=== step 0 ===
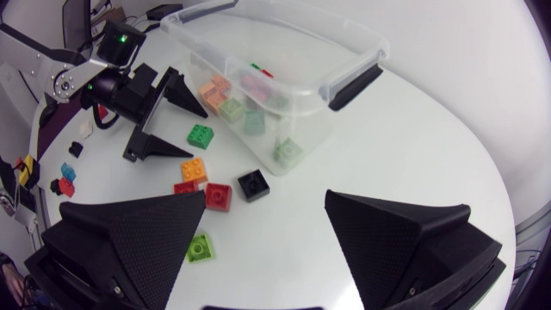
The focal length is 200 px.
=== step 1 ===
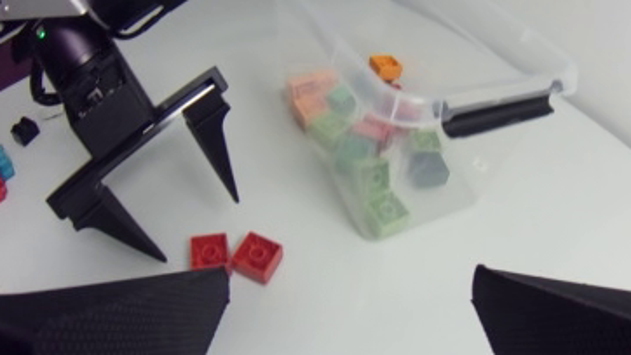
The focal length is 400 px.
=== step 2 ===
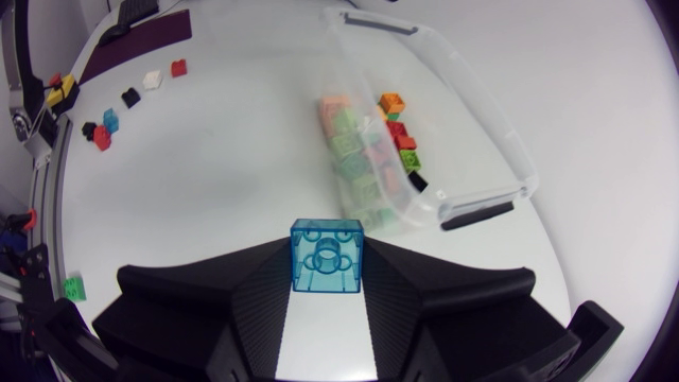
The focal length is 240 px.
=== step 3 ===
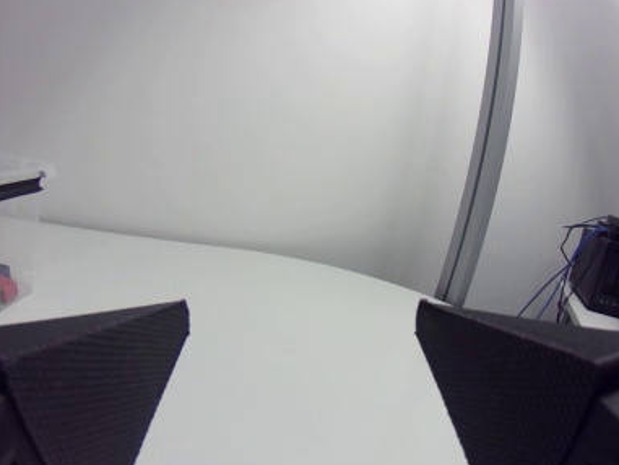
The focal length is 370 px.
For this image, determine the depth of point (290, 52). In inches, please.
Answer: 28.9
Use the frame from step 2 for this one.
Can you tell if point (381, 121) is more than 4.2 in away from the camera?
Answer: yes
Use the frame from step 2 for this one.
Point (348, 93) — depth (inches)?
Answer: 7.5
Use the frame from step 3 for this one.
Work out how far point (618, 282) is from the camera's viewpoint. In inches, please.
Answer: 28.2
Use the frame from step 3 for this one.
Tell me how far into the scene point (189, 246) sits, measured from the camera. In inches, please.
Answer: 29.2
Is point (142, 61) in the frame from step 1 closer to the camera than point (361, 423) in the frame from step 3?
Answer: no
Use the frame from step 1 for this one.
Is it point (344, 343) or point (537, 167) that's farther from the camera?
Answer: point (537, 167)
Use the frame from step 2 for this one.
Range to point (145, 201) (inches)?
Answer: 10.2
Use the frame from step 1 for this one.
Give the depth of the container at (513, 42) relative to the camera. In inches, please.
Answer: 11.7
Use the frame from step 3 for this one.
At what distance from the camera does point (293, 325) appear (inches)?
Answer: 20.1
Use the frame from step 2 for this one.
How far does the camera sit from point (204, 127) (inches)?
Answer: 13.1
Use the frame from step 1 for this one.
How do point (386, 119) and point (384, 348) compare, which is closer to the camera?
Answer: point (386, 119)
